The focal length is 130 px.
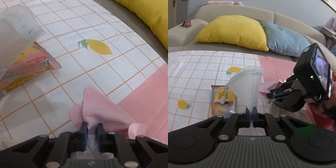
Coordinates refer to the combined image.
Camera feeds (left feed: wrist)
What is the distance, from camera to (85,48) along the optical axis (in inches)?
9.95

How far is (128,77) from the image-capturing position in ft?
0.78

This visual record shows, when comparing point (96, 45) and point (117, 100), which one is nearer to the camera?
point (117, 100)

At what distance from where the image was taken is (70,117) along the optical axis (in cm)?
17.5

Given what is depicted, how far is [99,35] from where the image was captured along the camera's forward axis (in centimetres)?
28.6

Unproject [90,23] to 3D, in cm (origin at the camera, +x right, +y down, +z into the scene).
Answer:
(1.4, -14.9, 30.6)

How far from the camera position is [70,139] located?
92mm

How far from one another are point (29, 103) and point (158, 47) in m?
0.36

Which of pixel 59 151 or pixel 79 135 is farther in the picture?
pixel 79 135

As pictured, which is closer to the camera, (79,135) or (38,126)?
(79,135)

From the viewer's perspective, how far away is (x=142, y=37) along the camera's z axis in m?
0.35

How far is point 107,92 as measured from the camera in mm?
209

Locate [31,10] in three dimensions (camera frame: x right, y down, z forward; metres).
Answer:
(-0.139, -0.196, 0.297)

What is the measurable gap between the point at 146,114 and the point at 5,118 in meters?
0.21

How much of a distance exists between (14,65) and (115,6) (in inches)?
16.44

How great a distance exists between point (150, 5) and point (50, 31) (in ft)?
1.00

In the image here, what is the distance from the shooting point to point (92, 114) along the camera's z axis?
0.16 meters

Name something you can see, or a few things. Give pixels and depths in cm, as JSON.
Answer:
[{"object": "pink mat", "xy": [166, 103], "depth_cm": 22.5}, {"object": "snack packet", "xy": [23, 71], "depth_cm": 15.8}, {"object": "pink cloth", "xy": [100, 106], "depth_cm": 17.2}, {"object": "lemon-print tablecloth", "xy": [76, 28], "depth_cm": 28.3}]
